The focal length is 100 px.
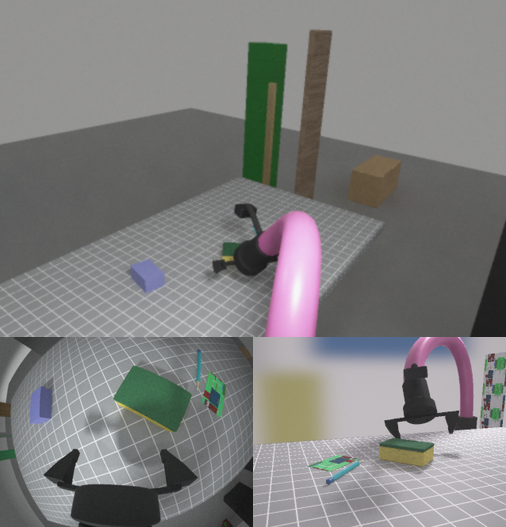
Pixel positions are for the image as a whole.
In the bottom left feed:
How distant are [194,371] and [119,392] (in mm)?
154

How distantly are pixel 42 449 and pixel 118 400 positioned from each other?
22.9 centimetres

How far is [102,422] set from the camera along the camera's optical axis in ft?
0.529

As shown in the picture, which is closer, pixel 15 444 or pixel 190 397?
pixel 190 397

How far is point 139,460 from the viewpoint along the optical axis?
15.3 centimetres

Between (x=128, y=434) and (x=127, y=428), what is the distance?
0.035ft

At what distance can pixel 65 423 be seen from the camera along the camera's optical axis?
17.3 cm

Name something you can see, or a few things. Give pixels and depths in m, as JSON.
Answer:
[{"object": "card", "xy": [214, 394], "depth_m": 0.129}, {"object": "pencil", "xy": [198, 368], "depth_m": 0.127}, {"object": "sponge", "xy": [153, 398], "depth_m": 0.117}, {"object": "block", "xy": [40, 406], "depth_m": 0.149}]

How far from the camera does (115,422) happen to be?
0.158 meters

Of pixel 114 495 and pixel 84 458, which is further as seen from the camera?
pixel 84 458

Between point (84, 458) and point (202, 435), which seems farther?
point (84, 458)

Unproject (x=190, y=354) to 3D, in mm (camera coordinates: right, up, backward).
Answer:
(135, 162, -134)

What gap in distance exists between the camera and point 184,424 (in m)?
0.142

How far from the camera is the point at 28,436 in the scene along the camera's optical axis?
0.199m

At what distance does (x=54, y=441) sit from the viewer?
7.04 inches

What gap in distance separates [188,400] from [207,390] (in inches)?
3.18

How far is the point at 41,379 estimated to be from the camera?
19.0 cm

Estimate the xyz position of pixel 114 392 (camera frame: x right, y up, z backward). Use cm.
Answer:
(-2.0, 6.5, -15.8)
